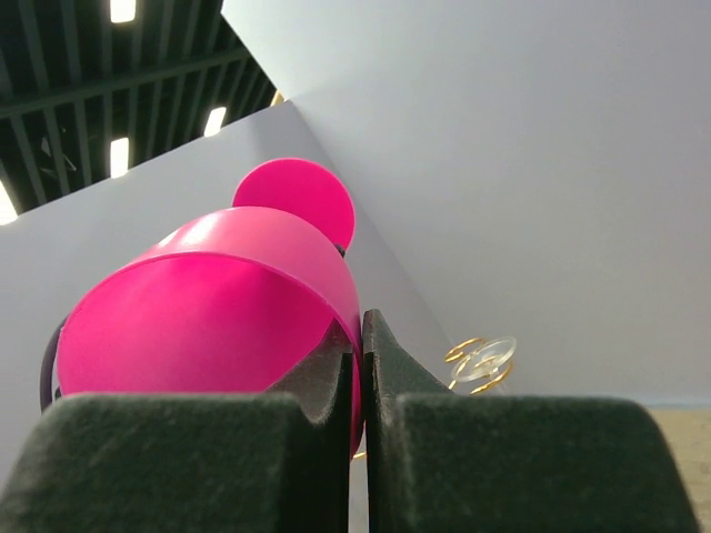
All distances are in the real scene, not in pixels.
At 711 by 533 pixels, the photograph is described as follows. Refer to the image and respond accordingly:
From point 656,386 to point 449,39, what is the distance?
683 mm

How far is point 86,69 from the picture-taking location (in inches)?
85.08

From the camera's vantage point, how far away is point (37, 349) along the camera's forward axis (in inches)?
29.28

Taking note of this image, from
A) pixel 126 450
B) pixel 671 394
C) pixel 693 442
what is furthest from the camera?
pixel 671 394

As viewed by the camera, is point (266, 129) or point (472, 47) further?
point (266, 129)

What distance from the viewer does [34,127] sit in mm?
2263

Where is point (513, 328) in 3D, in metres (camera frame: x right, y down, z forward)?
(0.320, 0.118, 0.924)

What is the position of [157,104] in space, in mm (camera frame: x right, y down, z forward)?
(-1263, -1028, 2655)

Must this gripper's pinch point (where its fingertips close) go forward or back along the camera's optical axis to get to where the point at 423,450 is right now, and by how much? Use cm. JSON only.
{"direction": "back", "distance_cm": 11.7}

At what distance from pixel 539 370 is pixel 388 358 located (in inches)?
36.71

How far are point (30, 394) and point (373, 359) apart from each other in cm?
85.9

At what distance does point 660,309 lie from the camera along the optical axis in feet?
2.21

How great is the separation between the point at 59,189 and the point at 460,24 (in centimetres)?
301.7

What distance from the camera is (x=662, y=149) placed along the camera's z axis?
56.2 centimetres

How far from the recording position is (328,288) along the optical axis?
118 mm

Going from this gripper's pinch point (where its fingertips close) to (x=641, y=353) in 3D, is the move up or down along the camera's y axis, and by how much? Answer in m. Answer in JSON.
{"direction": "down", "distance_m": 0.123}

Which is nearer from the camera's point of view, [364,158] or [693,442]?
[693,442]

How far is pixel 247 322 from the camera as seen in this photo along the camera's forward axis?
6.87 inches

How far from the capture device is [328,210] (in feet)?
0.86

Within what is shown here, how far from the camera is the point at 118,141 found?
2.74 meters

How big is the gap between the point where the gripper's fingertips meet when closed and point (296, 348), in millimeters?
38

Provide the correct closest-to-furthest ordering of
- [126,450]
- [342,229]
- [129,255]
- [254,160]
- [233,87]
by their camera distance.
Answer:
[126,450]
[342,229]
[129,255]
[254,160]
[233,87]

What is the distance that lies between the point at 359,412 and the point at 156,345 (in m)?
0.08

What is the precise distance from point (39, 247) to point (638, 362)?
1087 mm

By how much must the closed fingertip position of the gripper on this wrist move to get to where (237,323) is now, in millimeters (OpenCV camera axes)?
(-49, 5, 23)

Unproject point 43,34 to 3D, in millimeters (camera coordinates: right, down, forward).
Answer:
(-1384, -1030, 1872)

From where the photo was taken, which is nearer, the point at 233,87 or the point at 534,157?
the point at 534,157
